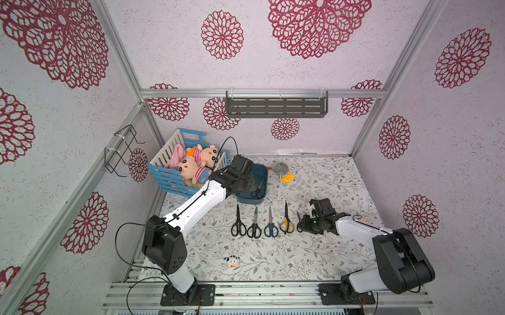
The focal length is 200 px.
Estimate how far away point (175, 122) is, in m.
1.10
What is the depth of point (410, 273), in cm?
44.0
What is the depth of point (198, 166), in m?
1.01
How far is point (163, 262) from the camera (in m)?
0.46
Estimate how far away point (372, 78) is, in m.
0.94
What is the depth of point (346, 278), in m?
0.67
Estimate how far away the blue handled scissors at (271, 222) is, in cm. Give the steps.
True size ≈ 13.6 cm
Opposite edges: (271, 209), (271, 236)
Size in pixels = 236 - 209 = 27 px
Distance = focal length · true size / size in pixels = 200 · 13.6 / 27 = 100.7 cm
